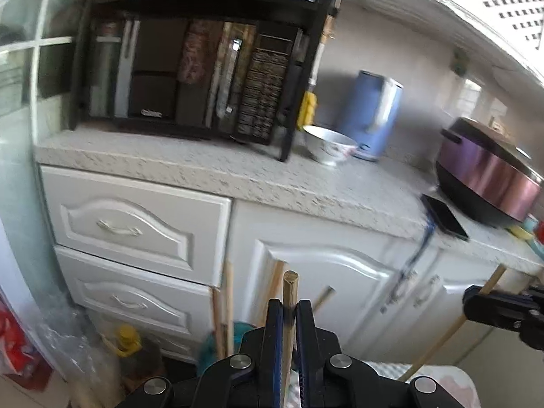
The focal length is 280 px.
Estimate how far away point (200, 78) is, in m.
0.43
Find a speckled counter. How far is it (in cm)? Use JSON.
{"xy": [246, 171], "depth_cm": 45.2}
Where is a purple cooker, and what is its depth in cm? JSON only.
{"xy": [491, 175], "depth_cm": 52.7}
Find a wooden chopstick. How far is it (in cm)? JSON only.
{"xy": [289, 291], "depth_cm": 11.6}
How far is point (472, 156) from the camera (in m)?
0.56
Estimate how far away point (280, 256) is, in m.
0.55
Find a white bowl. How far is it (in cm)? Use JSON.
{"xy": [328, 144], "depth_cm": 52.8}
